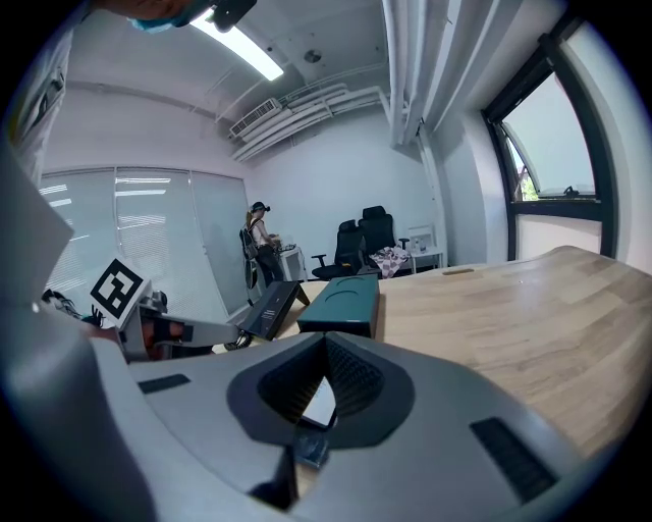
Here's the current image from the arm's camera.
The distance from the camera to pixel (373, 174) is 7.1 ft.
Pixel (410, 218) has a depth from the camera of 7.0 ft.
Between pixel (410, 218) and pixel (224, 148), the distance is 11.9 ft.
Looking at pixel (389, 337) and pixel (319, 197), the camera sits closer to pixel (389, 337).
